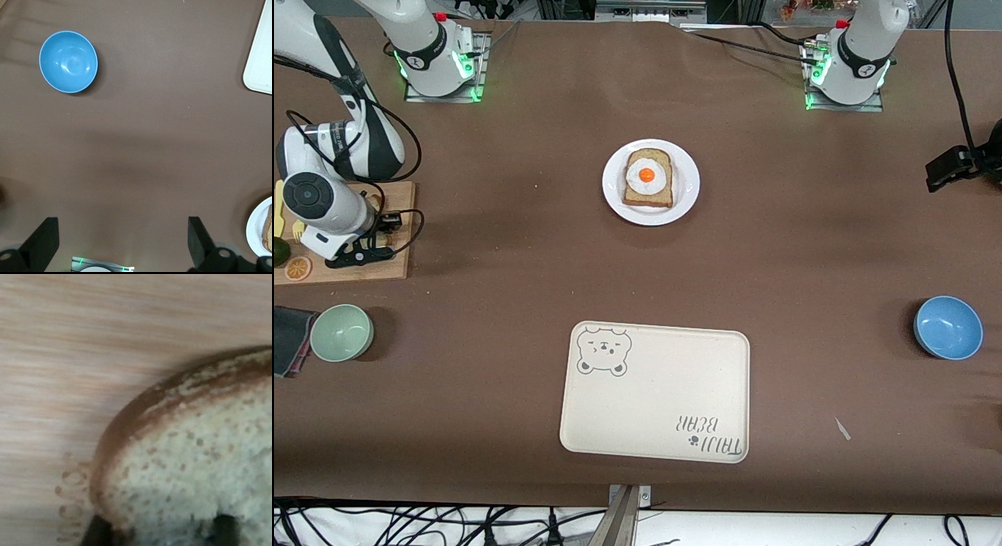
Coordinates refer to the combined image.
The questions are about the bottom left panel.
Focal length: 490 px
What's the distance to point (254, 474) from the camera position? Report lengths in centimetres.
Around 14.4 centimetres.
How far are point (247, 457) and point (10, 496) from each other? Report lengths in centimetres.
They're about 7.6 centimetres apart.
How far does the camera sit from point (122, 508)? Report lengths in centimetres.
The depth is 14.8 centimetres.
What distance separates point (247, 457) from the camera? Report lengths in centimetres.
Maybe 14.2 centimetres.
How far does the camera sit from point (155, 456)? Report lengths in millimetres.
I'd estimate 140 millimetres.
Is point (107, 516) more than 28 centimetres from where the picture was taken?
no
